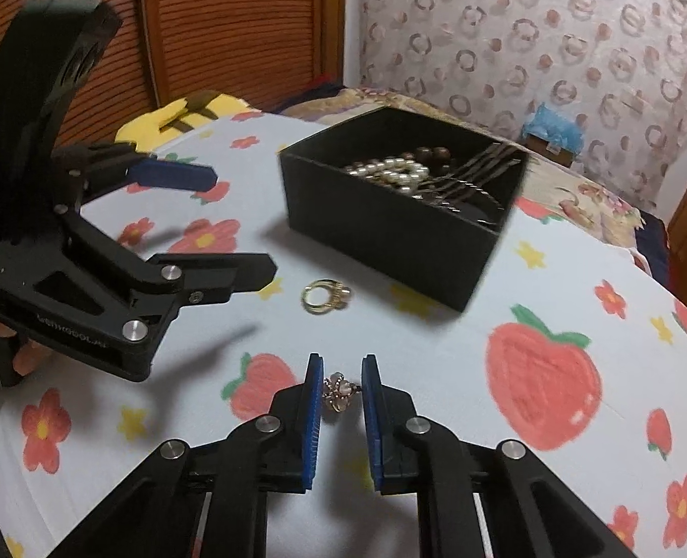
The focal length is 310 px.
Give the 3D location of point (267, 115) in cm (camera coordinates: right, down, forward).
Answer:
(-10.6, -23.0, 38.4)

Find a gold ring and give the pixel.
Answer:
(325, 295)

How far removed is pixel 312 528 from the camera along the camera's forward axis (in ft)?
0.301

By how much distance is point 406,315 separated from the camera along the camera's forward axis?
0.530ft

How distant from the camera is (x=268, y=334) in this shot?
15.3cm

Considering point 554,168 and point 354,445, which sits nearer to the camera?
point 354,445

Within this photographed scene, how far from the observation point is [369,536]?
0.090 m

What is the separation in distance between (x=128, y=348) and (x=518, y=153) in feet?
0.821

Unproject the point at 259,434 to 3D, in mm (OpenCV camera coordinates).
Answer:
(-22, 41, 72)

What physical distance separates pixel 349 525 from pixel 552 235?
246 millimetres

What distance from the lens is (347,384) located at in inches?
5.10

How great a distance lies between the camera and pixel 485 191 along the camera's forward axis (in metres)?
0.222

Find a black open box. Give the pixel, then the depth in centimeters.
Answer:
(385, 230), 15.7 centimeters

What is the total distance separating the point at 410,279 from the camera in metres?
0.169

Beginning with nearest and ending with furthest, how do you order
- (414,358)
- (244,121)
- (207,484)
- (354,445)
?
1. (207,484)
2. (354,445)
3. (414,358)
4. (244,121)

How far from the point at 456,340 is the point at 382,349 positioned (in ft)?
0.129

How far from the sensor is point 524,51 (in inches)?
47.82

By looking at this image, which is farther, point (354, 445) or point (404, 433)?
point (354, 445)

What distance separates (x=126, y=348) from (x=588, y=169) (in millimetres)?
2172
